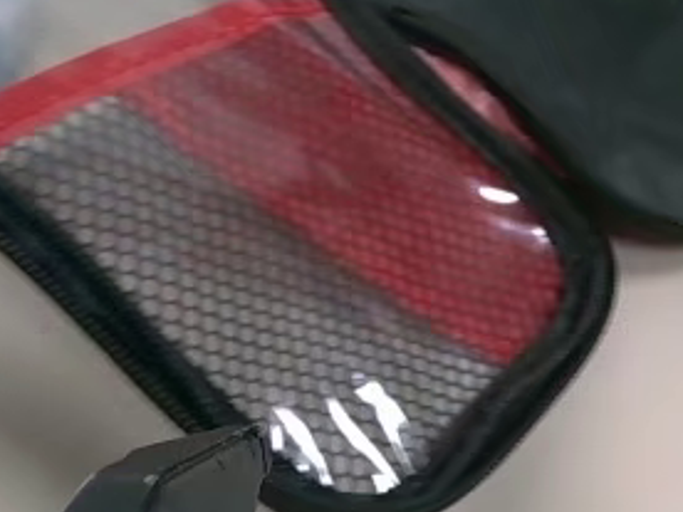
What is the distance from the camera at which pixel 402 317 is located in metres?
0.188

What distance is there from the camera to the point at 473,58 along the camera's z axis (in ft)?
0.824

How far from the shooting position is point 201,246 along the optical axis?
180 millimetres

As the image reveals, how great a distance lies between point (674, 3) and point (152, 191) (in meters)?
0.190

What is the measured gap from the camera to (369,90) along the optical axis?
0.226m

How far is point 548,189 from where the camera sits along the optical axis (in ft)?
0.736

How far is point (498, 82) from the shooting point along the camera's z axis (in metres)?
0.247

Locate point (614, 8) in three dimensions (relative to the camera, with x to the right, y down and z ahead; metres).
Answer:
(0.083, -0.075, 0.294)

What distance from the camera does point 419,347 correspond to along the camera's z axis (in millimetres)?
185

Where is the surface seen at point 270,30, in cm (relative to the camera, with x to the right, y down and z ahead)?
(-1.4, -4.9, 22.4)

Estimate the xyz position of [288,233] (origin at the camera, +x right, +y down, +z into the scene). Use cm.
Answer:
(-1.0, -0.4, 19.1)

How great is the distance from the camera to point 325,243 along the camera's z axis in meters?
0.193

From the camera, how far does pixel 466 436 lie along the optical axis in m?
0.174
